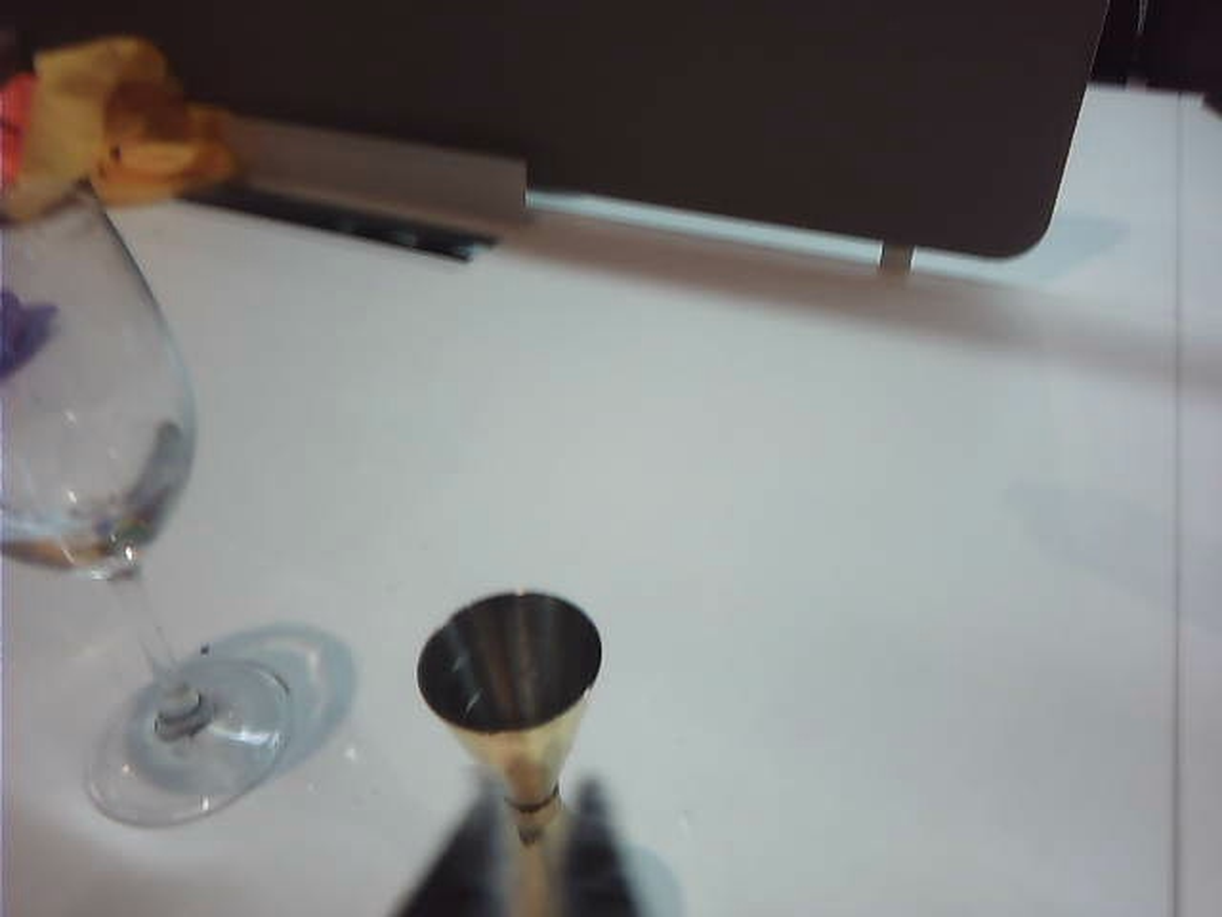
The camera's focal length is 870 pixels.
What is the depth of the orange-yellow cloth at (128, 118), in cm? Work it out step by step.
Actual size ≈ 18.0 cm
Edges: (26, 130), (220, 109)
Size in pixels = √((220 − 26)² + (130 − 109)²) = 195 px
Depth = focal length × actual size ÷ size in pixels = 870 × 18.0 ÷ 195 = 80.3 cm
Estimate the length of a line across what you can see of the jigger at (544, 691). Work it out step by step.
Actual size ≈ 3.6 cm
Edges: (466, 746), (600, 653)
Size in pixels = √((600 − 466)² + (746 − 653)²) = 163 px
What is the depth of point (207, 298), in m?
0.67
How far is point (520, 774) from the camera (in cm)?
20.7
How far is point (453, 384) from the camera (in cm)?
55.7
